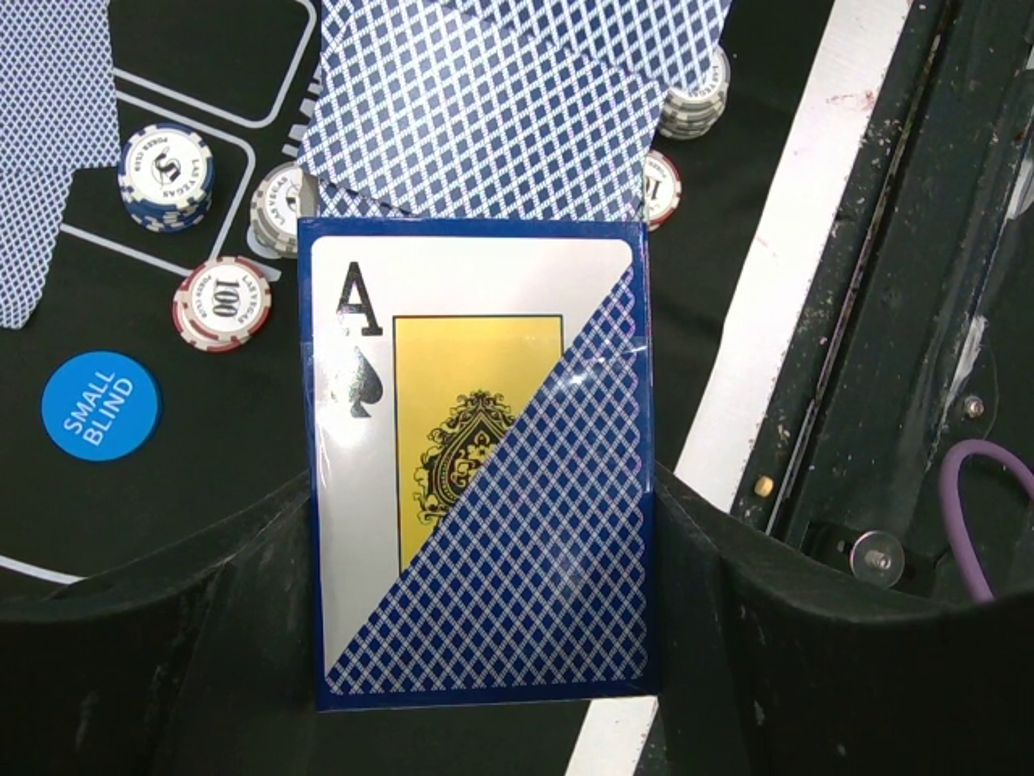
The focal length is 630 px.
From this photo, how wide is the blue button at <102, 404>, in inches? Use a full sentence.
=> The blue button at <102, 404> is approximately 2.0 in in width.
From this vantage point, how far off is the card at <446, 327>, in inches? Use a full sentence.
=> The z-distance from the camera to the card at <446, 327> is 4.4 in.
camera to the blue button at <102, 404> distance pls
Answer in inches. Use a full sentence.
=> Seen from the camera, the blue button at <102, 404> lies at a depth of 11.4 in.
